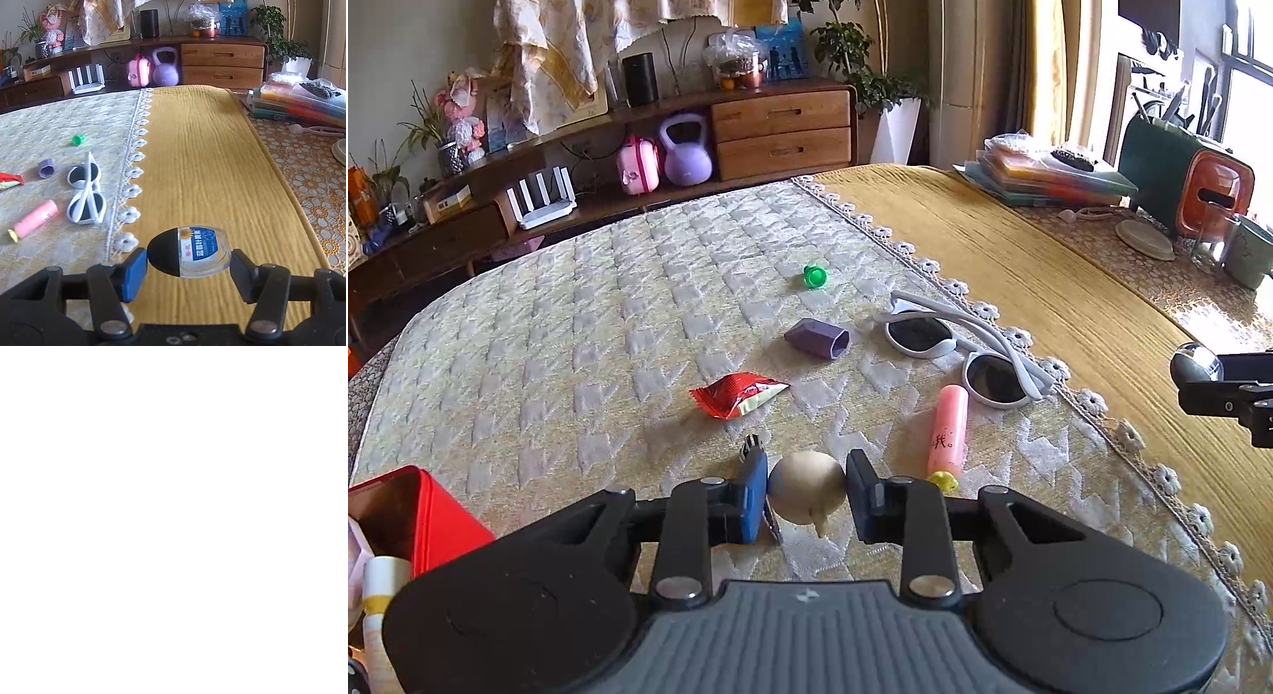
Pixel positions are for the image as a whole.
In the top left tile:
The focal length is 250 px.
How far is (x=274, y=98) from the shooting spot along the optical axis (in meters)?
0.400

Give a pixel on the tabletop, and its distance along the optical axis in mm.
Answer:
(212, 173), 290 mm

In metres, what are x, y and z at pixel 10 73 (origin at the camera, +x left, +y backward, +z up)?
(1.403, -1.758, 0.883)

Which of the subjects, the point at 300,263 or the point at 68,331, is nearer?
the point at 68,331

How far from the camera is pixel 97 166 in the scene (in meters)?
0.310

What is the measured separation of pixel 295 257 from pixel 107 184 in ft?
0.691

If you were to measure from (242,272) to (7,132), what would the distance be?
0.545 m

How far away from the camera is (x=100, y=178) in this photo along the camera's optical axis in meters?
0.296

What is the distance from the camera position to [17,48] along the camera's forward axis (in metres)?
1.748

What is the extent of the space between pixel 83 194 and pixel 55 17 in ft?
6.408

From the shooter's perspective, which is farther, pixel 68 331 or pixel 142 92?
pixel 142 92

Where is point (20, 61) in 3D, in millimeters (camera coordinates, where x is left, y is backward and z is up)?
(1356, -1811, 1009)

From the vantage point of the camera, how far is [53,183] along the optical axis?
0.297 m

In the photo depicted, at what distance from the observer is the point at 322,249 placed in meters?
0.193

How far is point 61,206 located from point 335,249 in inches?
11.09

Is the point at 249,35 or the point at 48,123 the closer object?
the point at 48,123

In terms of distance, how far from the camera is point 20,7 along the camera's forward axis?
1.522 meters

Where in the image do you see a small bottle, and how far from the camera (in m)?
(190, 251), 0.138 m

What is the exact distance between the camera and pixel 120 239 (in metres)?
0.218
